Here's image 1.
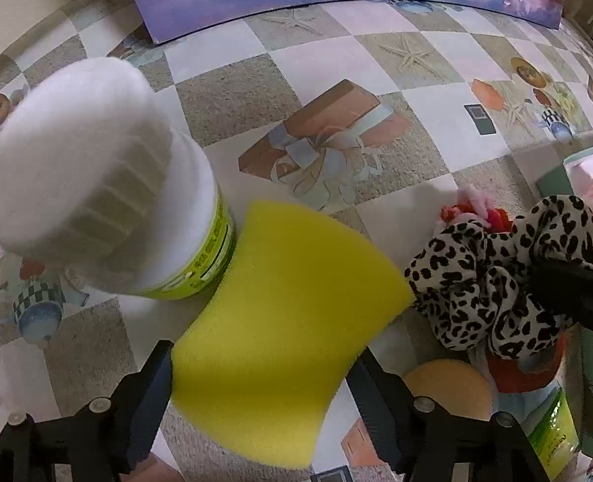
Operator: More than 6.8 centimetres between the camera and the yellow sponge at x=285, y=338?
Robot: Yes
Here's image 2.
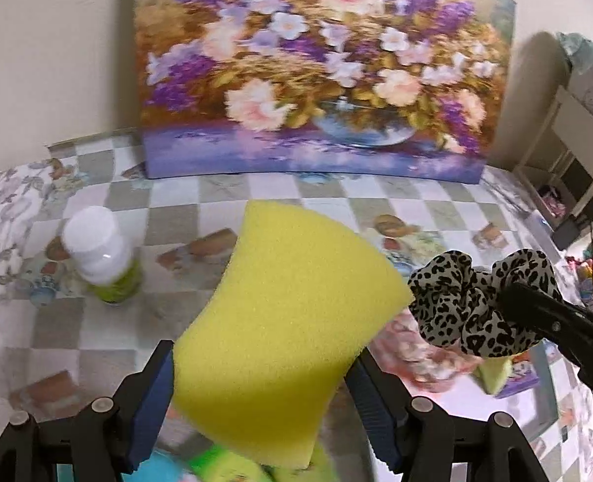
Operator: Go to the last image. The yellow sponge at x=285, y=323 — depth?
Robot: I'd say 10.4 centimetres.
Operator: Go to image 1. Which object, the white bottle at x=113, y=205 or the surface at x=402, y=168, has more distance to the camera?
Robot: That's the surface at x=402, y=168.
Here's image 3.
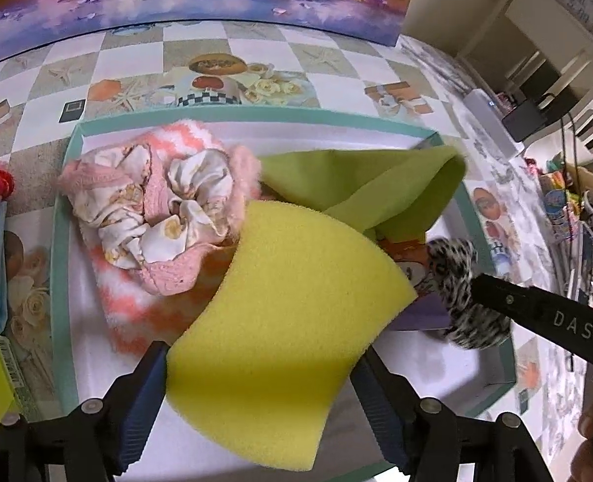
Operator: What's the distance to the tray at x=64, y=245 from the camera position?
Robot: The tray at x=64, y=245 sits about 12.3 centimetres away.
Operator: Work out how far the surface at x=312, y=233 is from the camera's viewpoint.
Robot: That's 11.7 centimetres.
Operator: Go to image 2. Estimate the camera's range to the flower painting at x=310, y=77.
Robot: 35.1 centimetres or so.
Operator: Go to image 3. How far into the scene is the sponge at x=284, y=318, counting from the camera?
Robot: 10.5 centimetres or so.
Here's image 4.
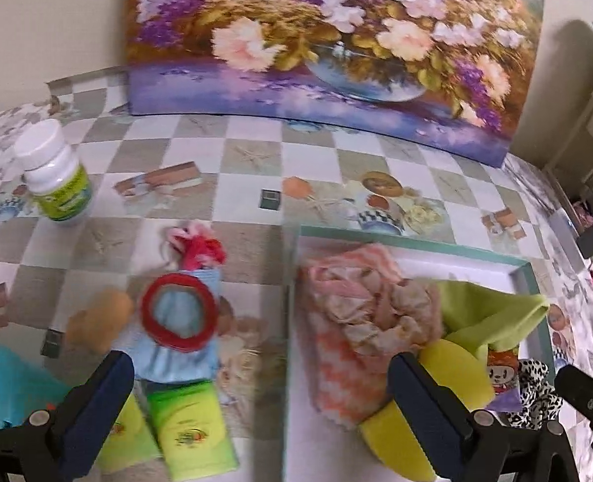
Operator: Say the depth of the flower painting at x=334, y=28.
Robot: I'd estimate 30.3 centimetres.
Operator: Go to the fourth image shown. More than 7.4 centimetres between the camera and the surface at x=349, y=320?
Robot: Yes
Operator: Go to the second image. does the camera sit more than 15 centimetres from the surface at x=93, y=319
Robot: Yes
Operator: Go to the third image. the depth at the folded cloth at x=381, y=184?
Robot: It's 14.5 centimetres away.
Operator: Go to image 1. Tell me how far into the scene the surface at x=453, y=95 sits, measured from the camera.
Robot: Its depth is about 17.6 centimetres.
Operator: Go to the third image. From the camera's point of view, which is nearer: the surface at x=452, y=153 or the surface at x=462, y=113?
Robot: The surface at x=452, y=153 is nearer.
